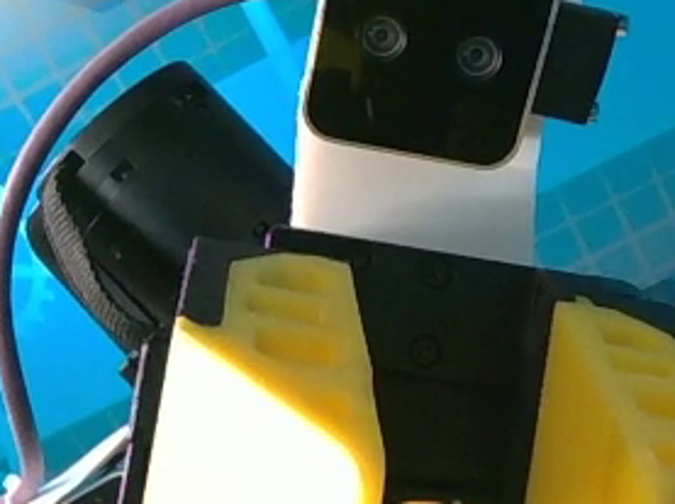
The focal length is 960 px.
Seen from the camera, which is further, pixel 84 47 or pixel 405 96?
pixel 84 47

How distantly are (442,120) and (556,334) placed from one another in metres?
0.05

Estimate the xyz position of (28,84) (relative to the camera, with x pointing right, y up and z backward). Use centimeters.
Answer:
(-22.9, 12.6, -73.3)

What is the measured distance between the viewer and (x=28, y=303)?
0.79 m

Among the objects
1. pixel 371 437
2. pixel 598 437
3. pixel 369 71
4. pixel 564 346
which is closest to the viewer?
pixel 371 437

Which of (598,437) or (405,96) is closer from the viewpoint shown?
(598,437)

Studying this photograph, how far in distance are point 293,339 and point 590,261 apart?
652 mm

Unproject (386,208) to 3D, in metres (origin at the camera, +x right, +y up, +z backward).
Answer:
(0.010, 0.009, -0.190)

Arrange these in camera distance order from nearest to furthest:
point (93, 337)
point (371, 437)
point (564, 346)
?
1. point (371, 437)
2. point (564, 346)
3. point (93, 337)

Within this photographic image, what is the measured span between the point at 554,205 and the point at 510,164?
22.43 inches

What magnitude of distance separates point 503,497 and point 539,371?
0.03 metres

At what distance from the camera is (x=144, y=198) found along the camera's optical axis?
0.838 ft

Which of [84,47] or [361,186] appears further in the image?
[84,47]

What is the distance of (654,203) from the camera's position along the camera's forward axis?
0.73 m

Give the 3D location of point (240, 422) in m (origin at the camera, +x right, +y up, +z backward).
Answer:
(-0.011, -0.020, -0.115)

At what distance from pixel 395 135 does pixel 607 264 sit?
601 mm

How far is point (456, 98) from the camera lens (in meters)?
0.18

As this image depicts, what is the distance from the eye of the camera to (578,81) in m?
0.18

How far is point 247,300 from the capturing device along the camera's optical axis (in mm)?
142

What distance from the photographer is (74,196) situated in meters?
0.26

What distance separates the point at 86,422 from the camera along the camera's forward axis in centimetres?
81.2

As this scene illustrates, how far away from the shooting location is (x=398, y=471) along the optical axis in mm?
182

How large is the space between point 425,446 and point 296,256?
0.05 metres
